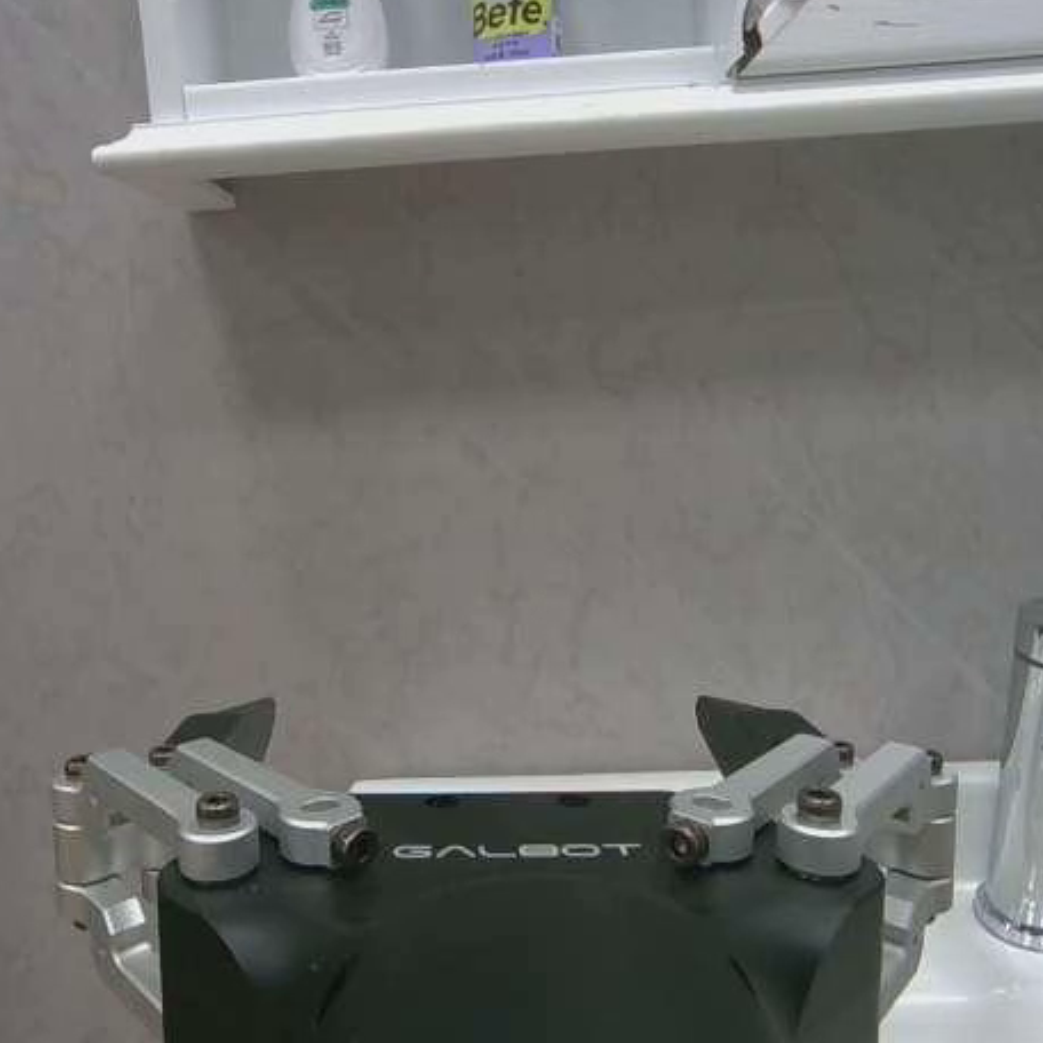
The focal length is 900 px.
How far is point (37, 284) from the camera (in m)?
0.382
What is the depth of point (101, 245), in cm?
37.7
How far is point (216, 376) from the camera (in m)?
0.383
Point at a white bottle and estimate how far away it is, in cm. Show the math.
Location: (330, 8)
Opposite edges: (291, 11), (383, 11)
Apparent size = 383 - 291 = 92 px
Real size: about 3.1 cm
Depth = focal length * real size / apparent size = 900 * 3.1 / 92 = 30.3 cm
